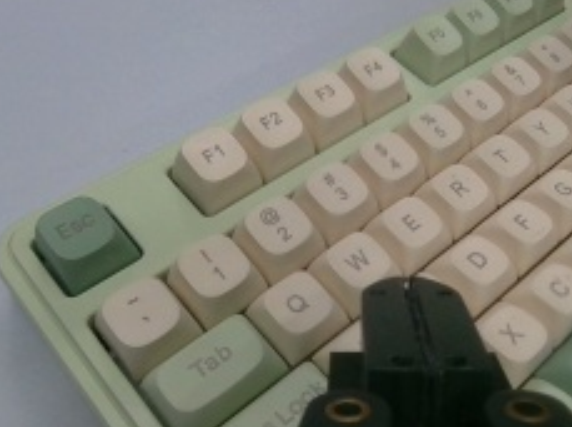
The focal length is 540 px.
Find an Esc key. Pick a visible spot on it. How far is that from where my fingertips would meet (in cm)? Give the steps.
Where the fingertips would meet: pixel (396, 328), depth: about 11.4 cm
Esc key: pixel (83, 243), depth: about 12.3 cm
Forward = object depth - fingertip depth = 12.3 - 11.4 = 0.9 cm
Right of the fingertips: about -7.0 cm
Down from the fingertips: about -1.9 cm
Distance = sqrt(forward^2 + right^2 + down^2) = sqrt(0.9^2 + (-7.0)^2 + (-1.9)^2) = 7.3 cm
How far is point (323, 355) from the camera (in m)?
0.123
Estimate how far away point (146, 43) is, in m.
0.223
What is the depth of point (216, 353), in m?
0.117
